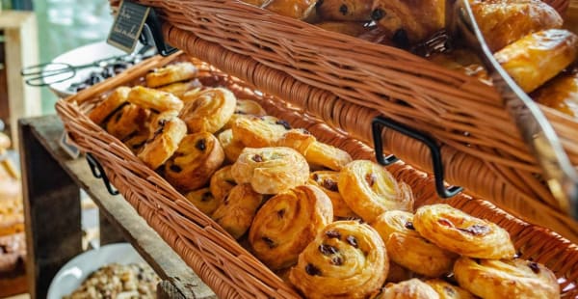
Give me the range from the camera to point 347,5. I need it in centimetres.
94.2
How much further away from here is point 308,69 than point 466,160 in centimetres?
14.9
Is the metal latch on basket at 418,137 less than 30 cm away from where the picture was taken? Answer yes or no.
no
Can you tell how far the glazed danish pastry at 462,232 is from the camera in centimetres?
87.5
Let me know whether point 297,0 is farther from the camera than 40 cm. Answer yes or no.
yes
